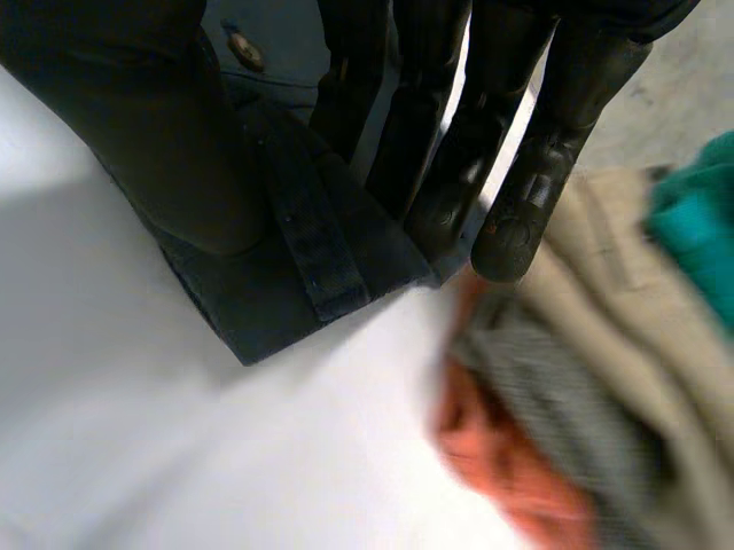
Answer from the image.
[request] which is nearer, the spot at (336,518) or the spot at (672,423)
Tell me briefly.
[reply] The spot at (672,423) is nearer.
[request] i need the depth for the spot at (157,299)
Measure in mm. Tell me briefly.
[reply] Roughly 167 mm.
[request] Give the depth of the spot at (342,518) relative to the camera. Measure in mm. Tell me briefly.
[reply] Roughly 195 mm.
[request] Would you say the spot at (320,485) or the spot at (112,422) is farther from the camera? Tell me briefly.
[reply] The farther one is the spot at (320,485).
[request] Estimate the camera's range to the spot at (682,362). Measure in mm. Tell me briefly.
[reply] 170 mm or so.
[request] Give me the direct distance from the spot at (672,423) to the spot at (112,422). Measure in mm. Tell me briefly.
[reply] I'd say 201 mm.
